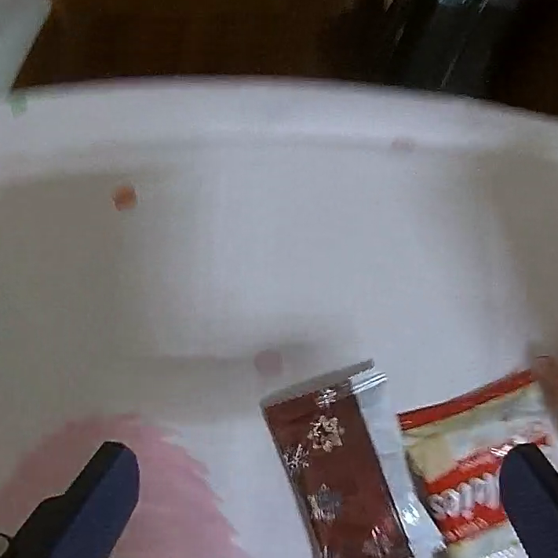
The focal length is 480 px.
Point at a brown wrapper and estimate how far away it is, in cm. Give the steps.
Position in the image: (318, 428)
Opposite edges: (296, 496), (381, 466)
Size in the image = sqrt((381 - 296)^2 + (496 - 466)^2) = 90 px
True size: about 3.7 cm
Depth = focal length * true size / size in the image = 480 * 3.7 / 90 = 19.7 cm
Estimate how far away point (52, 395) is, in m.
0.201
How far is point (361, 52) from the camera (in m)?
1.094
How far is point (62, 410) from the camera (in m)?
0.199
